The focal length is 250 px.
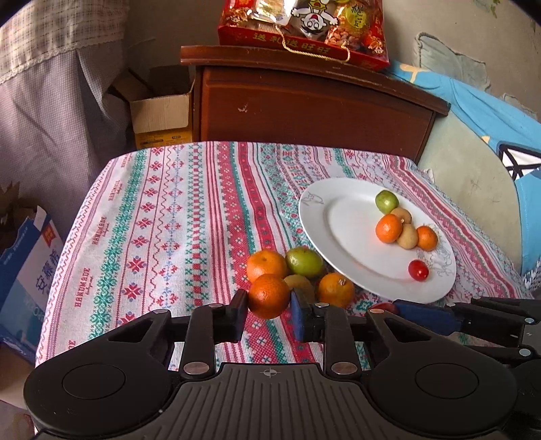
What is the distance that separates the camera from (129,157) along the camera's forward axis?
12.30 inches

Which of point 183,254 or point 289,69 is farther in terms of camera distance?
point 289,69

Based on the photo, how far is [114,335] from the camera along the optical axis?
70 millimetres

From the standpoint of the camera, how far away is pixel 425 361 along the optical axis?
56mm

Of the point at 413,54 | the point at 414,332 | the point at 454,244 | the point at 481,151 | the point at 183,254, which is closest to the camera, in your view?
the point at 414,332

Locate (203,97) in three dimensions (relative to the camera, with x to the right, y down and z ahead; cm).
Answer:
(-10.1, -20.3, 32.8)

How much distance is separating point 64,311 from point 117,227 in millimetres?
108

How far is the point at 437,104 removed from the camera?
360mm

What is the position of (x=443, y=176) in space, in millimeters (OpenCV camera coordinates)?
(347, -116, 416)

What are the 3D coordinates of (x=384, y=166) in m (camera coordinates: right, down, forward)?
(0.210, -0.125, 0.424)

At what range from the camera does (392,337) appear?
7.2 centimetres

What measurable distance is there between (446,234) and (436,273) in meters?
0.115

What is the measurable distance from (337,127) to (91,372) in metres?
0.437

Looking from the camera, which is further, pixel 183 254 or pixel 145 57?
pixel 145 57

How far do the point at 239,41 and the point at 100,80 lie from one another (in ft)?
1.031

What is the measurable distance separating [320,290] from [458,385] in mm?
154

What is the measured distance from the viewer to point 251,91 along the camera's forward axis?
329 millimetres

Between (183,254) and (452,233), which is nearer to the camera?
(183,254)

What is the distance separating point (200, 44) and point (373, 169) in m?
0.606

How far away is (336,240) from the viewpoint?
250 millimetres

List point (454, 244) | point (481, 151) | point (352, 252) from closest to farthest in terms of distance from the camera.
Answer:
point (352, 252) → point (454, 244) → point (481, 151)

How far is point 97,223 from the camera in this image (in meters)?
0.226

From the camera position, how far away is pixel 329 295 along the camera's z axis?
0.626ft
